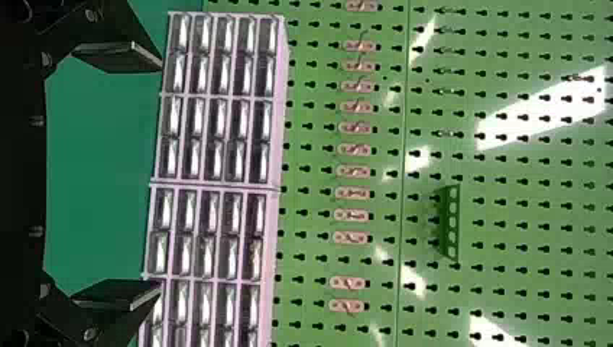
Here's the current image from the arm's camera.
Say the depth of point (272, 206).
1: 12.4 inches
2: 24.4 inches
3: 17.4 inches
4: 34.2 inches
2
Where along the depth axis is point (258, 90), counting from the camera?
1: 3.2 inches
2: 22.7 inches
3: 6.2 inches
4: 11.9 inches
2
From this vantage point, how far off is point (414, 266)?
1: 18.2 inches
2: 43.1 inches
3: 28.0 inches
3
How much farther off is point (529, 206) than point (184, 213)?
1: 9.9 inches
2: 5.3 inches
2
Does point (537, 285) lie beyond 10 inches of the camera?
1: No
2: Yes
2
